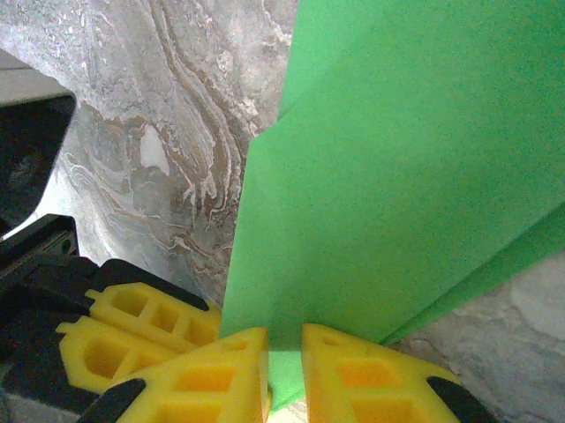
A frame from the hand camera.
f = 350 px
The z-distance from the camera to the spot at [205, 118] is 11 cm.
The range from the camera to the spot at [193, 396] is 6 cm.
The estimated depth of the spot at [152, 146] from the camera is 13 cm.
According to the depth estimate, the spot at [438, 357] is 7 cm from the camera.
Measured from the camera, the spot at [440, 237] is 6 cm away.
